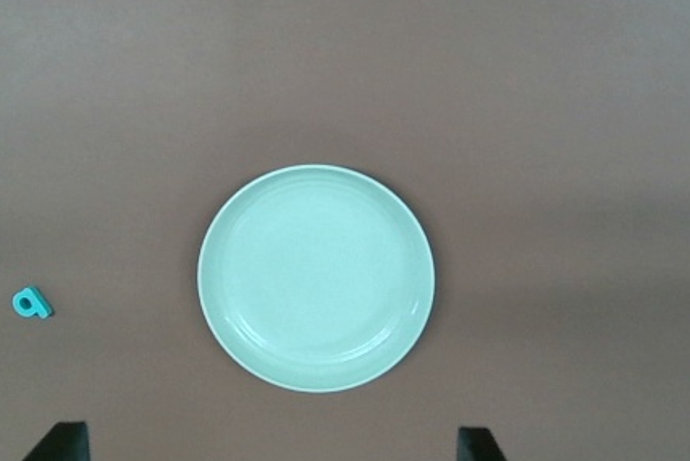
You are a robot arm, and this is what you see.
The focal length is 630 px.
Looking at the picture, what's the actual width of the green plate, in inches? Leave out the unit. 8
